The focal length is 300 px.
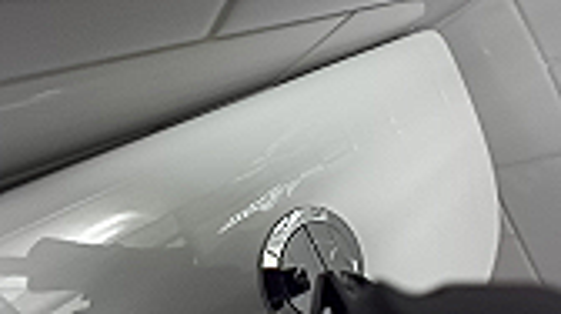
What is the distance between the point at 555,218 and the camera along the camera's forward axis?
0.960 feet

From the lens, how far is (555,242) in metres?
0.295

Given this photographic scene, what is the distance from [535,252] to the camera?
310mm

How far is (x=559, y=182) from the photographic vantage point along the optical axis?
0.927 feet

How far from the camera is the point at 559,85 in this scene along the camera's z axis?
263 millimetres

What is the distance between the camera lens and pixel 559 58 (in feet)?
0.839

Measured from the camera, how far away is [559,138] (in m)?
0.272

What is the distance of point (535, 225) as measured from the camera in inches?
12.02

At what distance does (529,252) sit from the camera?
0.315 meters
